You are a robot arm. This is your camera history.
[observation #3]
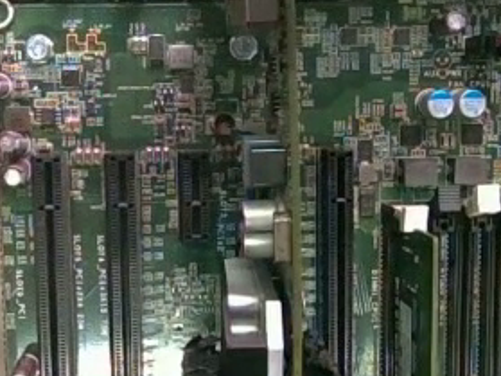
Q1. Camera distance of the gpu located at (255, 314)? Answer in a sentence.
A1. From the viewpoint of this photo, the gpu located at (255, 314) is 140 millimeters away.

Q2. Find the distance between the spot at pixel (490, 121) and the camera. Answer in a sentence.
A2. The distance between the lens and the spot at pixel (490, 121) is 214 millimeters.

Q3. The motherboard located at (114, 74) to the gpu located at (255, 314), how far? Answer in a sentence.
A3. Going straight from the motherboard located at (114, 74) to the gpu located at (255, 314) covers 92 millimeters.

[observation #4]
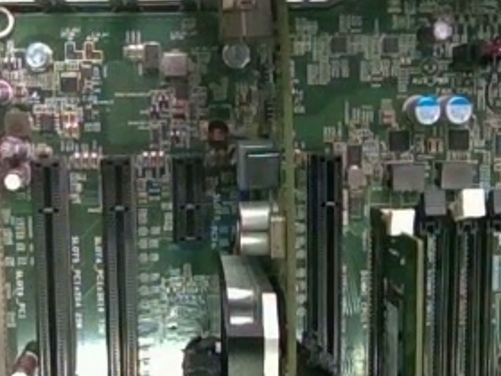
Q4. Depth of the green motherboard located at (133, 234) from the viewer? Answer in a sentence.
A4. Measured from the camera, the green motherboard located at (133, 234) is 213 millimeters away.

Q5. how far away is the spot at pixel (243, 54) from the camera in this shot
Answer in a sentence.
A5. The camera's distance to the spot at pixel (243, 54) comes out to 208 millimeters.

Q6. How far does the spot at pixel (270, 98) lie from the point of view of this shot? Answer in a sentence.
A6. The z-distance from the camera to the spot at pixel (270, 98) is 212 millimeters.

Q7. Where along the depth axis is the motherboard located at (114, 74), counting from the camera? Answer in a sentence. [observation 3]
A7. The depth of the motherboard located at (114, 74) is 201 millimeters.

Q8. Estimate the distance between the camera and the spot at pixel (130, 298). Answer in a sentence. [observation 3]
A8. Looking through the camera, the spot at pixel (130, 298) is about 209 millimeters away.

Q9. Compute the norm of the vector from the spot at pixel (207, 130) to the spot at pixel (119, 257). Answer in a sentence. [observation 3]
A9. The actual distance between the spot at pixel (207, 130) and the spot at pixel (119, 257) is close to 45 millimeters.

